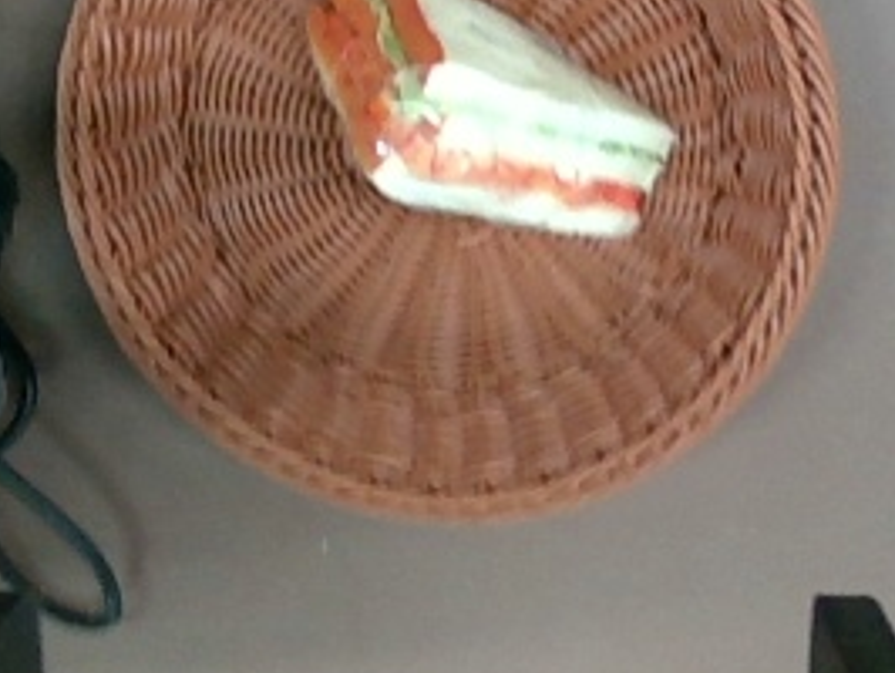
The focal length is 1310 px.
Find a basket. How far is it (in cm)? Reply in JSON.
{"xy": [402, 361], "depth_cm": 56.0}
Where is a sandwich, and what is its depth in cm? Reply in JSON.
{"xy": [469, 119], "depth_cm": 41.9}
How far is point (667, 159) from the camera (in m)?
0.534
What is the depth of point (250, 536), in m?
0.600
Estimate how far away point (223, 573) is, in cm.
60.6
